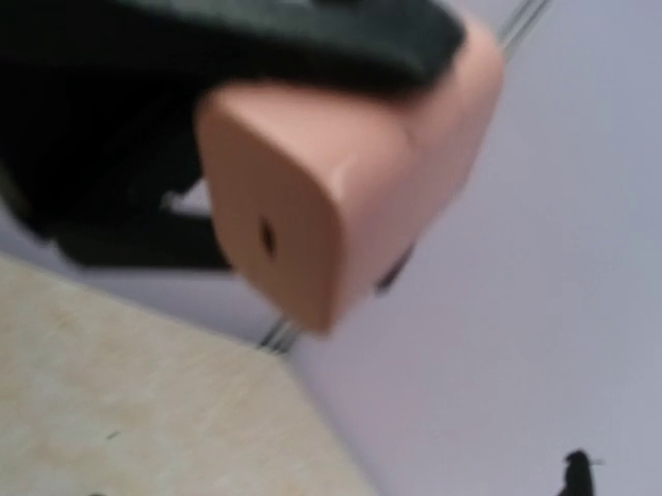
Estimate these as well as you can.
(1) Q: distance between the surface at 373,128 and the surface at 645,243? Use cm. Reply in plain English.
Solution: About 63.2 cm.
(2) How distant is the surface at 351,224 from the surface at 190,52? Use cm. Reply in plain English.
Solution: Just about 2.8 cm.
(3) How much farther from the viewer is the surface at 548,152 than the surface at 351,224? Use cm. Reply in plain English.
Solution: Around 63.7 cm deeper.
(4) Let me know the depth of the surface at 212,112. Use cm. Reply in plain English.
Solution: 6.3 cm, roughly.
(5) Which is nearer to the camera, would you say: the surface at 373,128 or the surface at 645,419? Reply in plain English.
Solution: the surface at 373,128
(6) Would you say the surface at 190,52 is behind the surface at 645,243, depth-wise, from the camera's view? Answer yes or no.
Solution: no
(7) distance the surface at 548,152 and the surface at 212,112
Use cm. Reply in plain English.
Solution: Somewhere around 72.3 cm.
